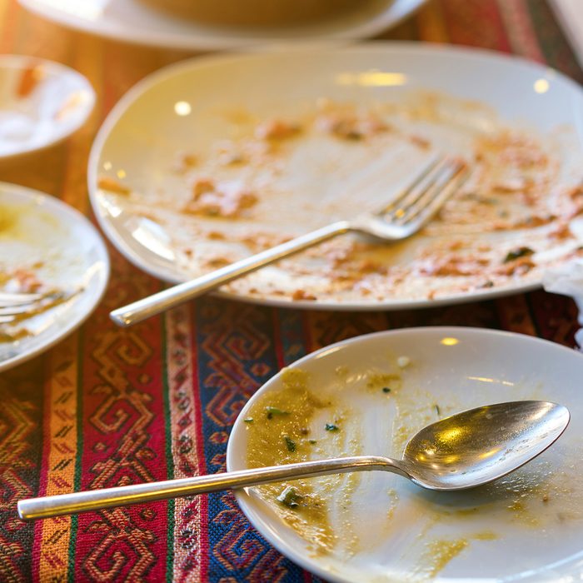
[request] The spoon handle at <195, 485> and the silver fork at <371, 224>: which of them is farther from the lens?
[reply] The silver fork.
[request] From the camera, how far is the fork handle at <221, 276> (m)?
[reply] Approx. 0.47 m.
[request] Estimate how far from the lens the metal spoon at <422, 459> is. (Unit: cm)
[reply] Approx. 40 cm.
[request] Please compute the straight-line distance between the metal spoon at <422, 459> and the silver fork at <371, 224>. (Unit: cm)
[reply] Approx. 16 cm.
